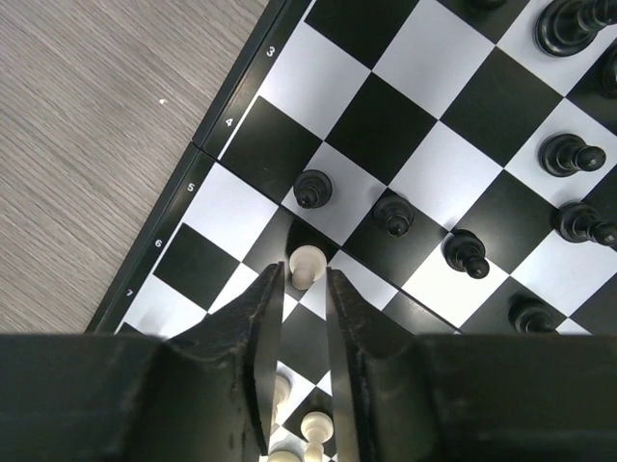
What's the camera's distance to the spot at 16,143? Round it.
I'd estimate 18 cm.
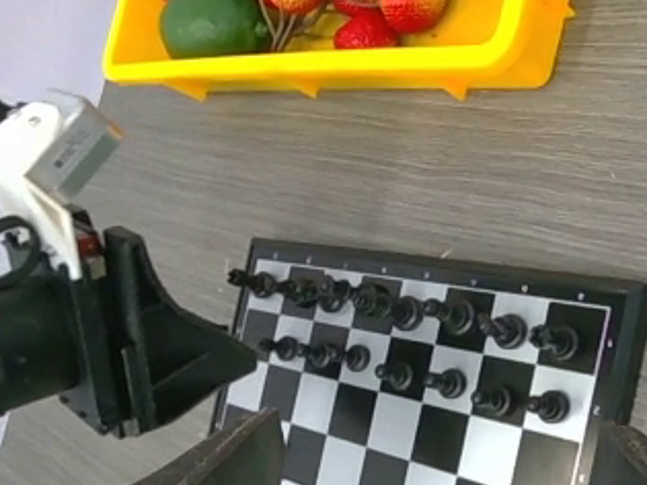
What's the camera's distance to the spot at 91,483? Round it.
I'd estimate 64 cm.
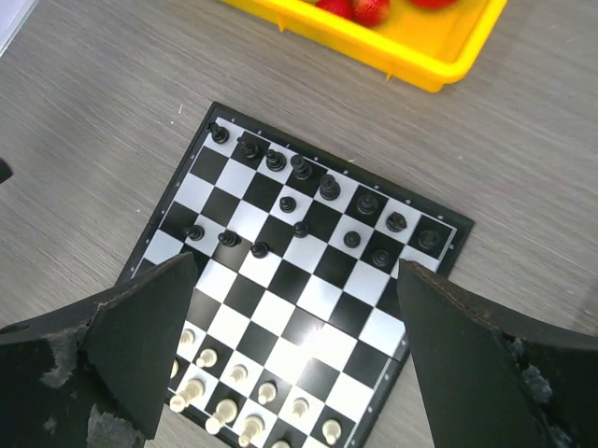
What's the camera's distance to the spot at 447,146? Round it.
I'd estimate 35 cm.
